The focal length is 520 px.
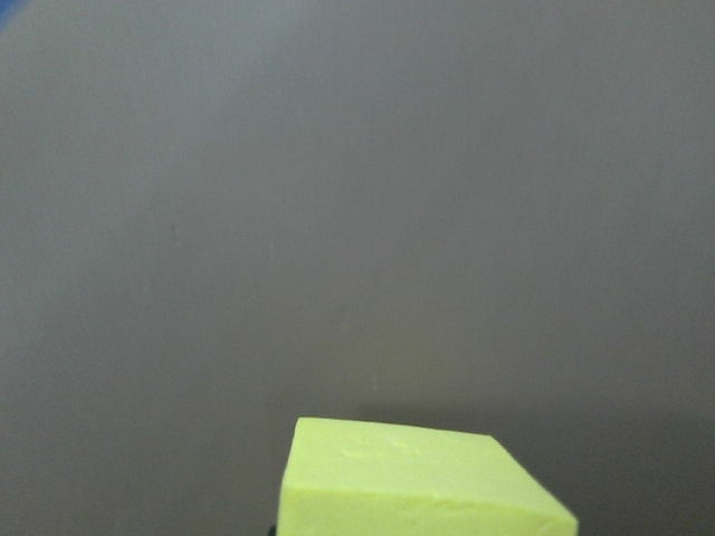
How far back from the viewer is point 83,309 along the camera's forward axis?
0.176 meters

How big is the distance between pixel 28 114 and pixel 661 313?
234 mm

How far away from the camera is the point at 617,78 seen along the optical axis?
0.627ft

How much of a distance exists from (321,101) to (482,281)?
0.086 m

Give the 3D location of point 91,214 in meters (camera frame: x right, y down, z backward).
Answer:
(-0.091, -0.019, -0.178)

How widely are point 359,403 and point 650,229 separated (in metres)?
0.123

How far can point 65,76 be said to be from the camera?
17.9 cm

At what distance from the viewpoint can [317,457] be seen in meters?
0.125

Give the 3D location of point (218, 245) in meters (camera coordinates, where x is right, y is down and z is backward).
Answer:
(-0.048, -0.009, -0.180)

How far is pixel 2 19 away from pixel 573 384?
238 millimetres

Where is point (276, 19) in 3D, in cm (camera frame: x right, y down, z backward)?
(-2.9, -8.9, -18.4)

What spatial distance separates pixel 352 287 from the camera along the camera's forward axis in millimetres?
182

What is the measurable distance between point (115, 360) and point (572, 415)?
0.526 ft

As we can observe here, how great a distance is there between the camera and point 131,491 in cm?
17.5

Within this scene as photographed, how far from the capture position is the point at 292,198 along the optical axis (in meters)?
0.182

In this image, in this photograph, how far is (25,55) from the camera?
179 millimetres

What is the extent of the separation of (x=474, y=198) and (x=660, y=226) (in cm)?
7.0

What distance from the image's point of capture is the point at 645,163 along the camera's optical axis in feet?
0.625
